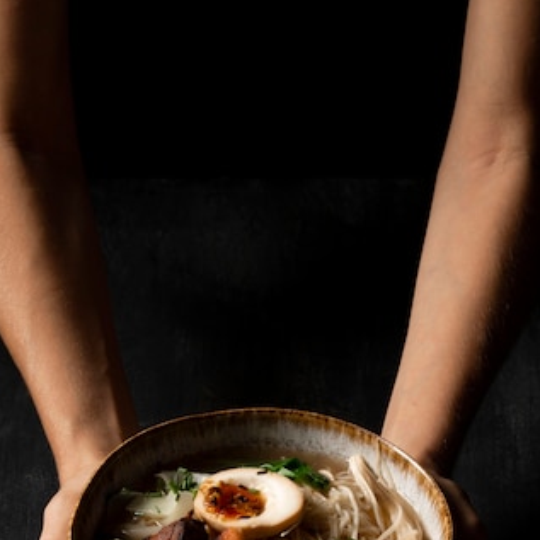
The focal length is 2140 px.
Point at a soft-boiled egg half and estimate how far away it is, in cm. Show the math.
Position in the image: (249, 501)
Edge pixels: (196, 498), (302, 506)
Span in pixels = √((302 - 196)² + (506 - 498)²) = 106 px
True span ≈ 5.2 cm
Distance = focal length × true span / span in pixels = 2140 × 5.2 / 106 = 105.0 cm
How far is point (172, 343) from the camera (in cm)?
138.5
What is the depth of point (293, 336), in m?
1.396
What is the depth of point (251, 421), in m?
1.090
